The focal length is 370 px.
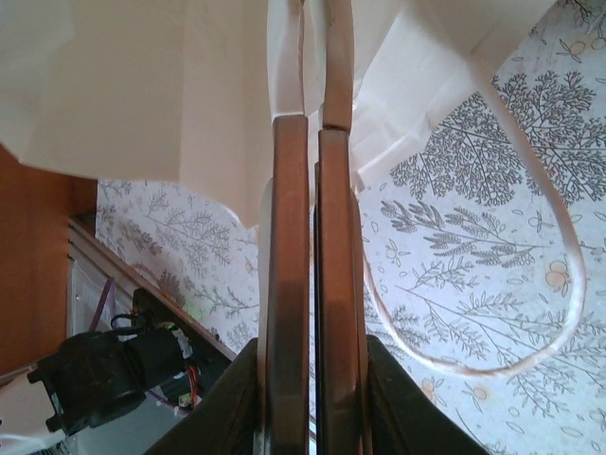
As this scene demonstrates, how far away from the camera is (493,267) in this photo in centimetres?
24.1

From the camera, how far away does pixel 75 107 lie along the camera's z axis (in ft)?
0.45

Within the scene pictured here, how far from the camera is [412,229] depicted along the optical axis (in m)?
0.27

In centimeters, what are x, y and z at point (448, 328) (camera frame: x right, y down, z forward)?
(10.4, 7.0, 26.5)

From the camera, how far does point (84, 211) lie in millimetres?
631

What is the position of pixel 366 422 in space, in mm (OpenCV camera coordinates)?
(13, 38, 74)

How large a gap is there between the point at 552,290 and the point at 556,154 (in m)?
0.08

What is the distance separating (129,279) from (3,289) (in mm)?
231

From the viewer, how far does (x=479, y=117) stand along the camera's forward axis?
0.23 m

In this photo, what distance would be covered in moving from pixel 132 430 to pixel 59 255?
1.046 feet

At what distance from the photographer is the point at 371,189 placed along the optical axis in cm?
28.4

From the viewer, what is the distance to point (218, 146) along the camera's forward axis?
0.17 metres

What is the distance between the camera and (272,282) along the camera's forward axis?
0.258 feet

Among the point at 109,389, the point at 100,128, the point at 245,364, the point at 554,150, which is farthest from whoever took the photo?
the point at 109,389

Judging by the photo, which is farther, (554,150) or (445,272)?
(445,272)

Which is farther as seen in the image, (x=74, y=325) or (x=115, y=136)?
(x=74, y=325)

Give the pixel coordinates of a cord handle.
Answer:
[572, 255]
